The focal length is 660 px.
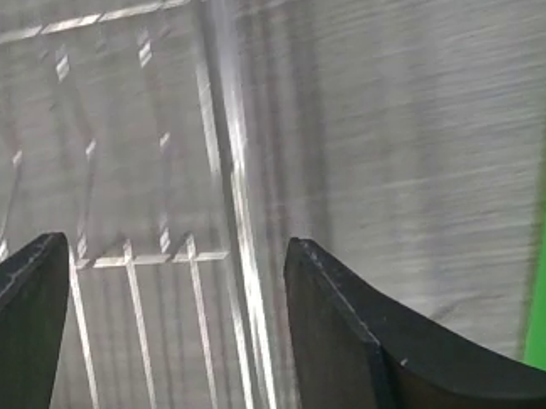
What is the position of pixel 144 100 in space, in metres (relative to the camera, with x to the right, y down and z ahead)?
(-0.061, -0.049, 0.303)

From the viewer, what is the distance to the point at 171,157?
302 millimetres

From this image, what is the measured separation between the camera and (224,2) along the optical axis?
0.287 meters

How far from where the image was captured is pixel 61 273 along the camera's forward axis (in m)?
0.136

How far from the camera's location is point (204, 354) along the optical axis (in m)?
0.309

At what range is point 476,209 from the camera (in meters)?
0.269

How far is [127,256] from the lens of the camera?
1.033 feet

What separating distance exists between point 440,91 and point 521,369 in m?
0.200

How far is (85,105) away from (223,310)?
119 mm

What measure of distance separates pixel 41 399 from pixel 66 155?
0.217 meters

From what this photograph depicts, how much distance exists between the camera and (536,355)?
26.7 centimetres

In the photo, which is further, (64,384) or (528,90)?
(64,384)

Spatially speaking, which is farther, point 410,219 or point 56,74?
point 56,74

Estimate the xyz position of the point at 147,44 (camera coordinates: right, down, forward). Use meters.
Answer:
(-0.058, -0.074, 0.299)

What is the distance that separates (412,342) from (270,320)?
0.213m

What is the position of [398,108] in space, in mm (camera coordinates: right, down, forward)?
(50, -39, 273)

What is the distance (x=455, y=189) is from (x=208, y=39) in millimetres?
122

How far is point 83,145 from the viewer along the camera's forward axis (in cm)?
31.5

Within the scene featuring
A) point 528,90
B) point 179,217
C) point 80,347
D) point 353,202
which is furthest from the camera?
point 80,347

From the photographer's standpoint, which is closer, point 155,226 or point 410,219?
point 410,219

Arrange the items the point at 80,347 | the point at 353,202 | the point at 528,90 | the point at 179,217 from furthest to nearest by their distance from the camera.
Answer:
the point at 80,347
the point at 179,217
the point at 353,202
the point at 528,90

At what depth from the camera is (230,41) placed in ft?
0.947

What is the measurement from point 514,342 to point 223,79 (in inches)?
6.27
